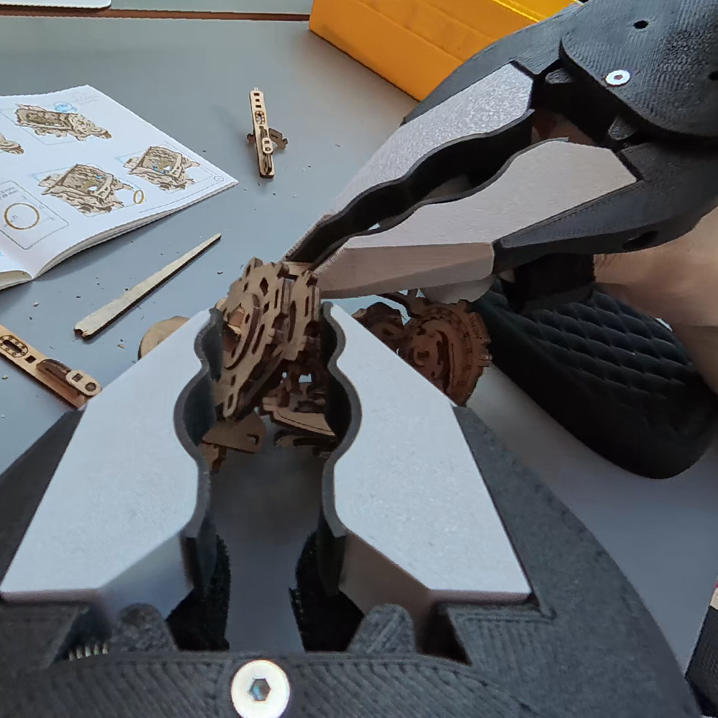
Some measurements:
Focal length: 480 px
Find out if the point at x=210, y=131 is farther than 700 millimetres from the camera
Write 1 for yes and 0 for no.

0

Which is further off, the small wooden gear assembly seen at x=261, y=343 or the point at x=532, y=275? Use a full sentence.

Of the two, the small wooden gear assembly seen at x=261, y=343 and the point at x=532, y=275, the farther is the point at x=532, y=275.

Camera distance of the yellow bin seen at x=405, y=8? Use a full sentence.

Relative to the camera, the yellow bin seen at x=405, y=8 sits at a depth of 482 millimetres.

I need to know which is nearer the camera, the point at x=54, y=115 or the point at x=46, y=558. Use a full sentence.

Looking at the point at x=54, y=115 and the point at x=46, y=558, what sits nearer the lens is the point at x=46, y=558.

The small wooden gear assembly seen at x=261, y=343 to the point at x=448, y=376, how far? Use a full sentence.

The distance of the small wooden gear assembly seen at x=261, y=343 from the point at x=448, y=376 is about 73 millimetres.

